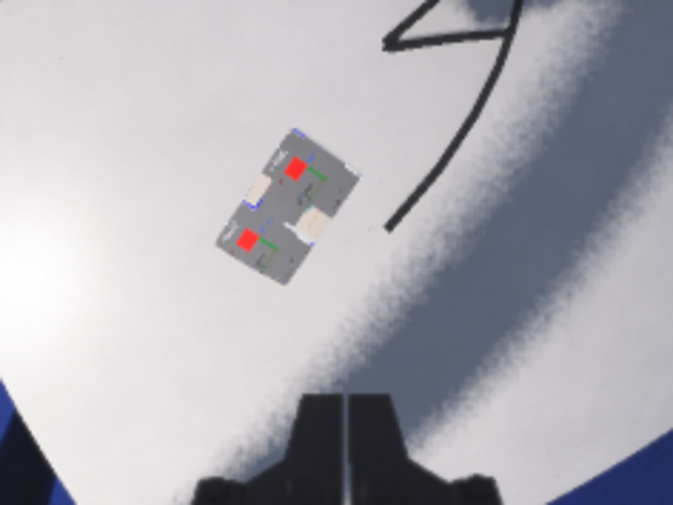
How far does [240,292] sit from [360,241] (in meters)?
0.083

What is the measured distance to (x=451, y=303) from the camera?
38.0 centimetres

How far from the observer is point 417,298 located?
371 mm

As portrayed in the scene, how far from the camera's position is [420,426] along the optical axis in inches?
16.08

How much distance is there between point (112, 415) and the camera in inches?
13.39

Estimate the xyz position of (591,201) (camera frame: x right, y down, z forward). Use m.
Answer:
(0.199, -0.039, 0.387)

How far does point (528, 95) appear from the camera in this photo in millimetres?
347

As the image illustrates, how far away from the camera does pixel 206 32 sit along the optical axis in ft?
0.933

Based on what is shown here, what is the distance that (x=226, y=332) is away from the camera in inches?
13.50

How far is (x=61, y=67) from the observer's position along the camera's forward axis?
268mm

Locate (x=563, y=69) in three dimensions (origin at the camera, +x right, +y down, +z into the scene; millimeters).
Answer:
(163, -130, 348)

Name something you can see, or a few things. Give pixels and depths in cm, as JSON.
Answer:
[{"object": "card", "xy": [286, 209], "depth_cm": 32.8}]

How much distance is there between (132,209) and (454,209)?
8.20 inches
